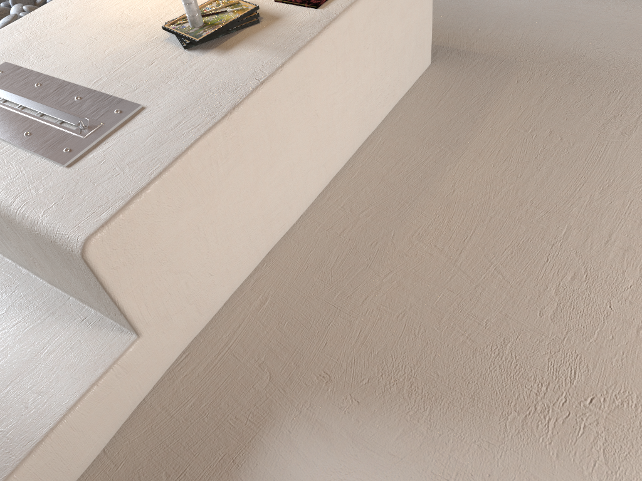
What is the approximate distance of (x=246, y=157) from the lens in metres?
1.70

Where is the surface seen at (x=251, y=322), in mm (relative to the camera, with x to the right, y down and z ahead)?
(-225, 267, 1791)

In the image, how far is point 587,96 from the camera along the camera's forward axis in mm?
2323

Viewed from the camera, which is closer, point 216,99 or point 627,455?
point 627,455

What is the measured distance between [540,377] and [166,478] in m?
1.05

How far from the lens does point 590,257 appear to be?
1775 millimetres

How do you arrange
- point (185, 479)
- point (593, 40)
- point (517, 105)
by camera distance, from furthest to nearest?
1. point (593, 40)
2. point (517, 105)
3. point (185, 479)

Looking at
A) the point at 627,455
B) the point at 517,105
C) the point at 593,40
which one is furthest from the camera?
the point at 593,40

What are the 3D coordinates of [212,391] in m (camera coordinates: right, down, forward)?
(-0.32, 0.45, 1.64)

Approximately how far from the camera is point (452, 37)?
2779 millimetres

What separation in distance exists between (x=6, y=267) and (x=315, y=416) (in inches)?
44.6

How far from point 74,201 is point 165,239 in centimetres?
25

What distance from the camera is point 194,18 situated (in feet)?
6.12

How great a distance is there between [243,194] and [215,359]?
521mm

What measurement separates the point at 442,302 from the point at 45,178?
1.20 meters

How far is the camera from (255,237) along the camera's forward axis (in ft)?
6.16

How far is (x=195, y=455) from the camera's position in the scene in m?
1.52

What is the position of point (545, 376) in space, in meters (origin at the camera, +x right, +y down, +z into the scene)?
(0.62, 0.38, 1.53)

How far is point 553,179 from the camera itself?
6.65 ft

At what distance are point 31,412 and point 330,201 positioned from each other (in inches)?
46.9

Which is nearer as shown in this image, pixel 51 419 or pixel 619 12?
pixel 51 419

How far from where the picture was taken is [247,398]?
161 centimetres

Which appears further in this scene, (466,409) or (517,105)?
(517,105)
